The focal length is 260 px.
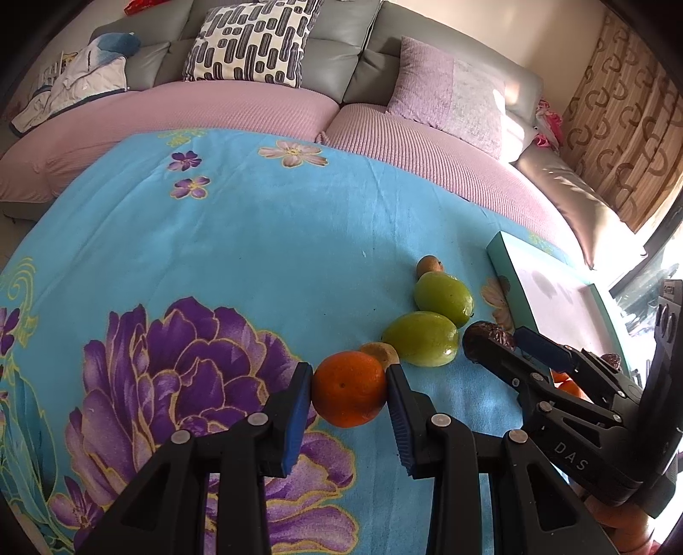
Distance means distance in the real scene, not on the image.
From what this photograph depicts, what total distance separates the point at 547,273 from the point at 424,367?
0.305 m

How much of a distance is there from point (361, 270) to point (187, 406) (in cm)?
15.8

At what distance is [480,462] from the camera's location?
0.062m

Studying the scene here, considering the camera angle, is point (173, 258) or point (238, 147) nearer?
point (173, 258)

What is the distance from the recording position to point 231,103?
1.248ft

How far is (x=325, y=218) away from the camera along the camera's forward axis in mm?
232

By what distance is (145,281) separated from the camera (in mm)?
142

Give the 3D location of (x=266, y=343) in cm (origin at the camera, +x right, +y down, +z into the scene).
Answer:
(-4.7, 2.5, 14.9)

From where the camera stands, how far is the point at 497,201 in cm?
43.2

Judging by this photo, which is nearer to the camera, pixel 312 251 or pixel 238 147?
pixel 312 251

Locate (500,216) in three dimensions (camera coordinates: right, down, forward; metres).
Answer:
(0.262, -0.144, 0.373)

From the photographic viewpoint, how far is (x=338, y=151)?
324 millimetres

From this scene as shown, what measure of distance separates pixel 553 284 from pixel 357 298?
0.329 meters

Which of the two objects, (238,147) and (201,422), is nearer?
(201,422)

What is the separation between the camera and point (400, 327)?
0.162 metres

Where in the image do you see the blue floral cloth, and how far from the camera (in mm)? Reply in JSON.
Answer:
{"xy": [255, 238], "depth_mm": 194}

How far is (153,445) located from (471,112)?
90.8cm

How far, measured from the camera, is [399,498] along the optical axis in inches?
4.54
